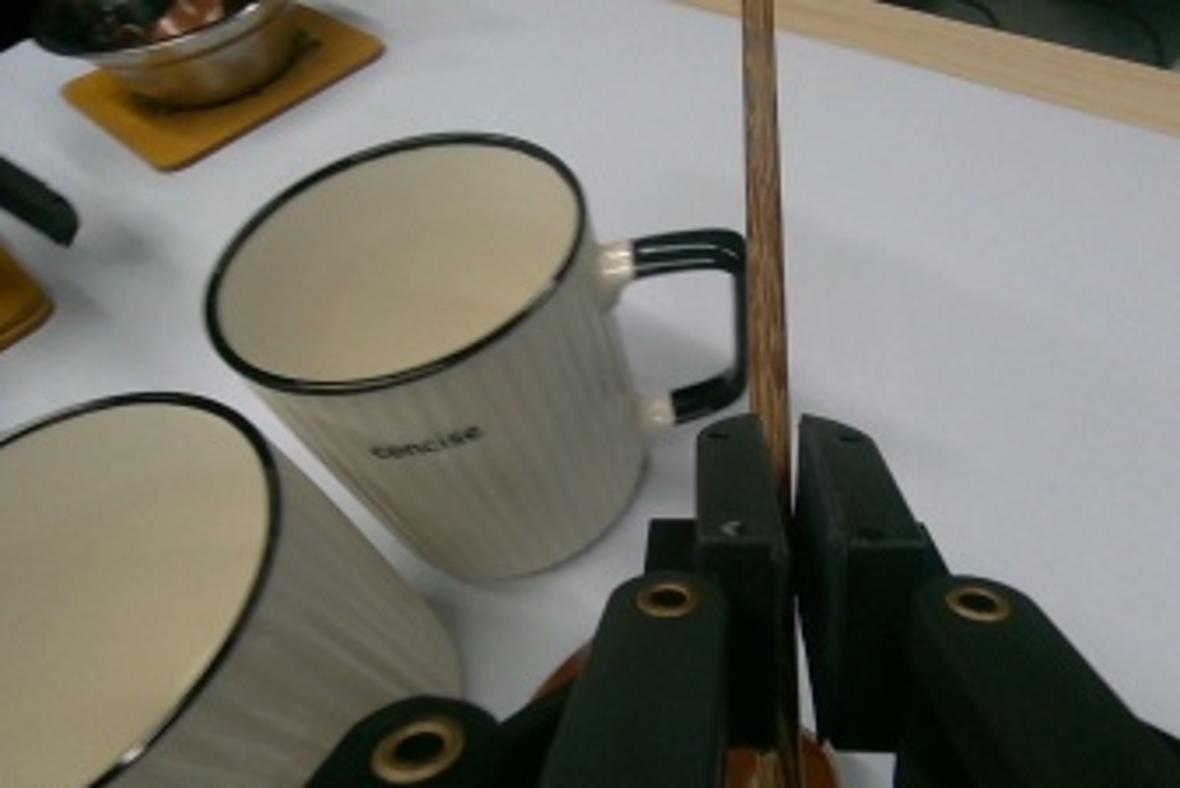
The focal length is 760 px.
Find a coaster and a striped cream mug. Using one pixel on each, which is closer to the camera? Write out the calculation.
Coaster: pixel (169, 134), depth ≈ 39.8 cm
Striped cream mug: pixel (418, 285), depth ≈ 22.6 cm
Depths: 22.6 < 39.8
Closer to the camera: striped cream mug
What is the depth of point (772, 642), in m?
0.075
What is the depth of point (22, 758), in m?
0.158
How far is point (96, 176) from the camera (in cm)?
38.9
